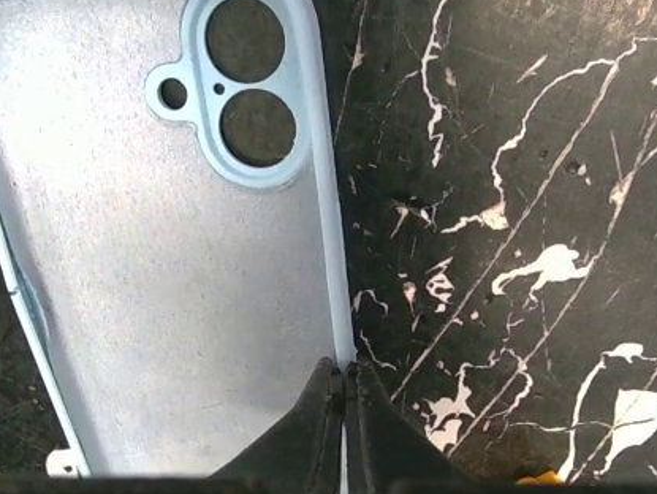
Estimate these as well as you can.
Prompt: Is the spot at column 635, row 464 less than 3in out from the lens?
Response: No.

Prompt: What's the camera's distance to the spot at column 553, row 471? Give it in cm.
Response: Somewhere near 15.9cm.

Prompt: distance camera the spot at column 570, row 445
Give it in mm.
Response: Its depth is about 156mm.

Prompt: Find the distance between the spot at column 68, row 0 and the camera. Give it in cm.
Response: Maybe 13.0cm.

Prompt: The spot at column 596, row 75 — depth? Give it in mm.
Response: Somewhere near 124mm.

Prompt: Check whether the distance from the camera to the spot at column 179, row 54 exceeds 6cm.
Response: Yes.

